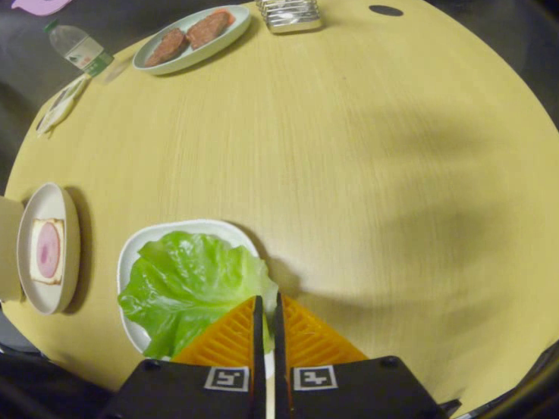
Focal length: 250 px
Prompt: how far the point at (x=441, y=123) from the point at (x=142, y=168)
(A) 31.0 cm (B) 58.6 cm (C) 16.4 cm
Response: (A)

Prompt: Camera distance of the point at (x=347, y=46)?
(A) 54.5 cm (B) 82.2 cm (C) 36.1 cm (D) 23.9 cm
Response: (D)

Prompt: What depth would a depth sensor at the camera report for the point at (x=185, y=174)?
(A) 22.4 cm (B) 45.1 cm
Response: (A)

